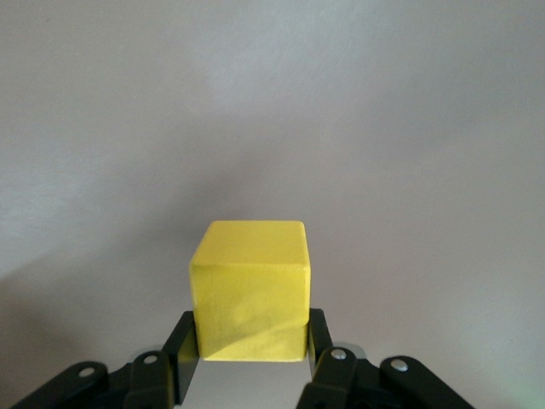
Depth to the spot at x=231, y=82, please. 304 mm from the camera.
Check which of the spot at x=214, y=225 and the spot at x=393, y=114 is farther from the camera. The farther one is the spot at x=393, y=114.
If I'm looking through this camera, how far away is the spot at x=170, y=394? The camera is 93 mm from the spot at x=170, y=394.
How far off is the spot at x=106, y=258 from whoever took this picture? About 348 mm.
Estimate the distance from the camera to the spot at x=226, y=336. I'd say 137 mm.
